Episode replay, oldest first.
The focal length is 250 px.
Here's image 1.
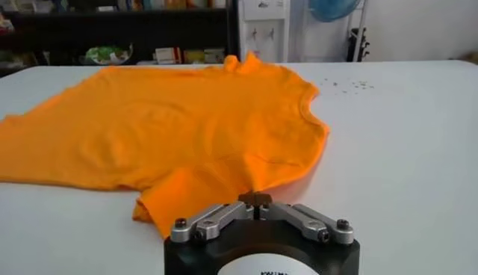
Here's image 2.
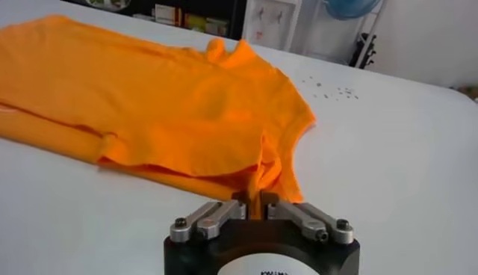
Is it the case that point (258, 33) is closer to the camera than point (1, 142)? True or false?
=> false
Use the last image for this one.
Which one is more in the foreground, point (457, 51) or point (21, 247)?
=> point (21, 247)
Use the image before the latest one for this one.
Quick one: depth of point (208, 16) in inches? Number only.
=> 68.7
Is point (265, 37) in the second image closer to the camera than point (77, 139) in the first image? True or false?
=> false
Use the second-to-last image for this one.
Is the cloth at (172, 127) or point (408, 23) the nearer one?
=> cloth at (172, 127)
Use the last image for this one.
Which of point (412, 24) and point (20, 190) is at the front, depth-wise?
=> point (20, 190)
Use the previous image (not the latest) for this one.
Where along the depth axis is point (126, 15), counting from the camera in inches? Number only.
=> 68.6
